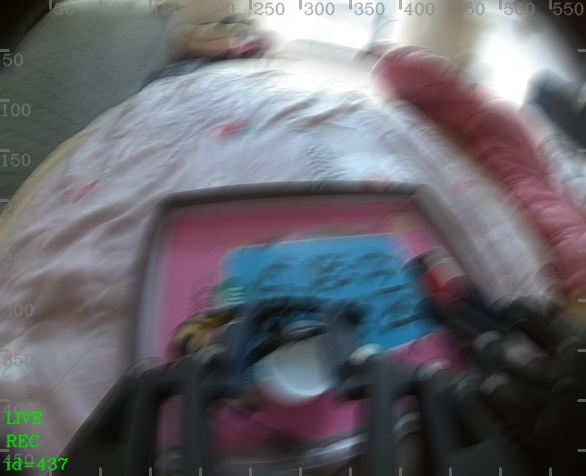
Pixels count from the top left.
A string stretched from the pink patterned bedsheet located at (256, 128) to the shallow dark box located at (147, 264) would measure 323 millimeters.
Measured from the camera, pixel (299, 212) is 233 millimeters away.
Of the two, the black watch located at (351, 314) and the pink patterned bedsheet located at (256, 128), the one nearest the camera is the black watch.
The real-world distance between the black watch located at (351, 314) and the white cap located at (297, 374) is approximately 57 millimeters.
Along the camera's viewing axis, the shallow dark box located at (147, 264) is 153 millimeters out.
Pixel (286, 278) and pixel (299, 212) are 81 millimeters apart.
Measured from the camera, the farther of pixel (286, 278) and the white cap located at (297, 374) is pixel (286, 278).
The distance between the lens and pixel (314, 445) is 102 millimeters.
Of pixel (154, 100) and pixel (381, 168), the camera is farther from pixel (154, 100).
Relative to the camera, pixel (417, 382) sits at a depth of 62 millimeters.
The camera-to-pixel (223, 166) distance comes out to 290 millimeters.
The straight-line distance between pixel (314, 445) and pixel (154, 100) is 749 millimeters.
